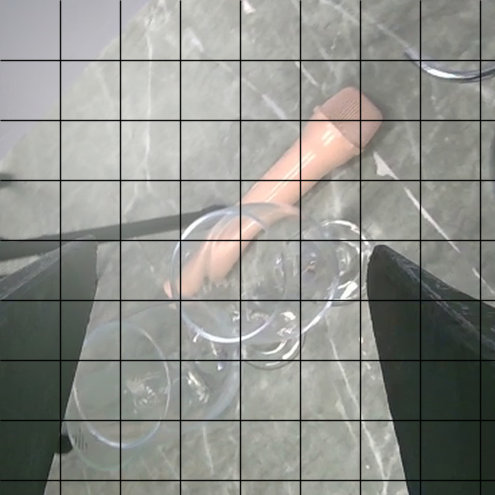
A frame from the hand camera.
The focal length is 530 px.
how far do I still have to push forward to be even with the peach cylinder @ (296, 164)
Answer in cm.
about 19.2 cm
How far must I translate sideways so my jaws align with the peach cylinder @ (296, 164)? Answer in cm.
3.7 cm right
